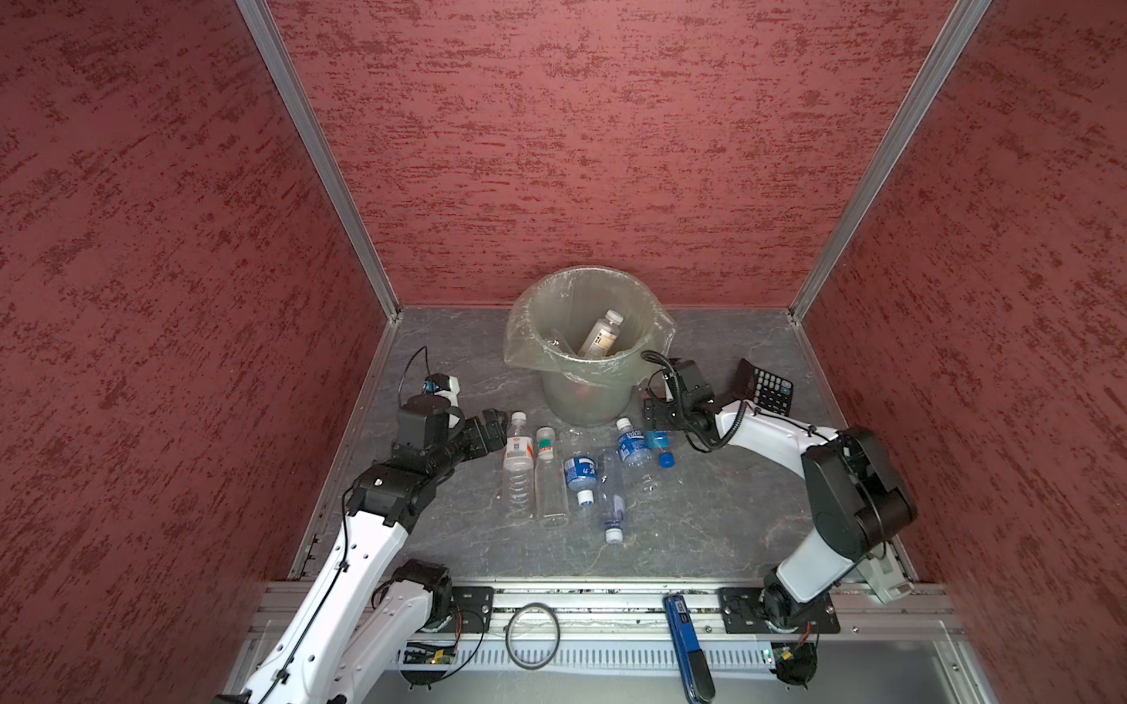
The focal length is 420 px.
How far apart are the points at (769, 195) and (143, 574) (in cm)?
128.1
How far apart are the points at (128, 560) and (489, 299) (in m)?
0.880
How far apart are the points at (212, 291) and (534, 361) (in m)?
0.522
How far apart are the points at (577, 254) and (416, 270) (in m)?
0.450
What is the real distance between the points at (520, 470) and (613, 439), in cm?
22.8
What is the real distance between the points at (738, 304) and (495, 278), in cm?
71.2
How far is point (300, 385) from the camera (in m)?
0.868
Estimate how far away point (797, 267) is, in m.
1.157
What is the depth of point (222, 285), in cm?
67.5
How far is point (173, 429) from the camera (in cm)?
59.5
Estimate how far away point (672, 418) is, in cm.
82.9
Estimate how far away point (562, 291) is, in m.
0.931
